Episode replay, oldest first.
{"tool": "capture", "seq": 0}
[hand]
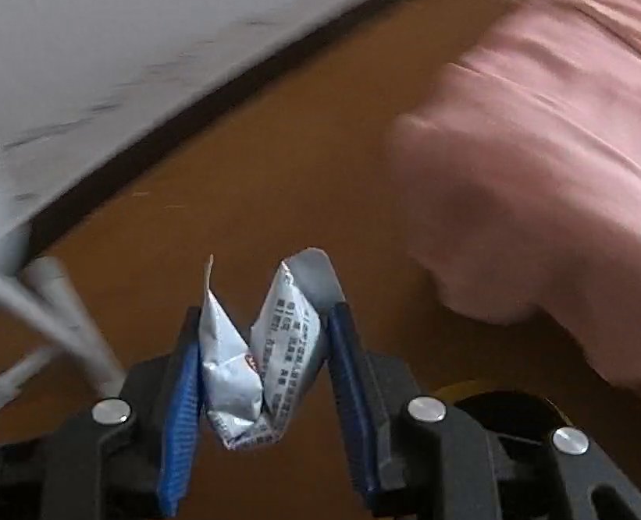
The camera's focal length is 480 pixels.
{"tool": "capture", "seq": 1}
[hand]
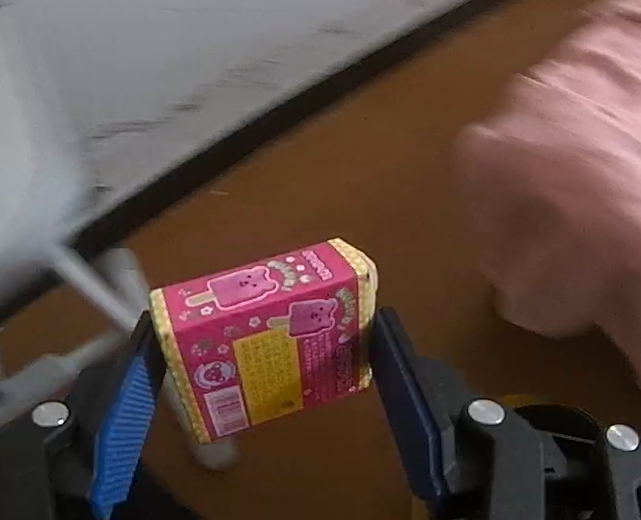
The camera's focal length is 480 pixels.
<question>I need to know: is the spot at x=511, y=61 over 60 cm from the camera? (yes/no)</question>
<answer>Yes</answer>
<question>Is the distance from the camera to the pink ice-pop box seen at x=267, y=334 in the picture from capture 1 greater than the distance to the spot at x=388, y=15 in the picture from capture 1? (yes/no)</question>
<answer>No</answer>
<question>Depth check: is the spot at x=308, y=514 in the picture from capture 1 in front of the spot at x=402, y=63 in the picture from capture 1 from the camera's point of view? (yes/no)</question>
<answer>Yes</answer>
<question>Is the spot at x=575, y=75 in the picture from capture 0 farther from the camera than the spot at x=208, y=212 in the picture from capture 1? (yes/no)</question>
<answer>No</answer>
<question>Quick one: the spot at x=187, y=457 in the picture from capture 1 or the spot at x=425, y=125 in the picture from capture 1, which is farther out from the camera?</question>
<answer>The spot at x=425, y=125 in the picture from capture 1</answer>
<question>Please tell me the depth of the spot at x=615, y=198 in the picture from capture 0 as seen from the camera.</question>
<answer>38.9 cm</answer>
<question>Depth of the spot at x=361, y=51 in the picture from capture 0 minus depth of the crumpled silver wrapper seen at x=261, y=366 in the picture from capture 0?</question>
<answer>104.8 cm</answer>
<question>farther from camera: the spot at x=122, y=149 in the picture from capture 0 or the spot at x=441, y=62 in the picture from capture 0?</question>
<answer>The spot at x=441, y=62 in the picture from capture 0</answer>
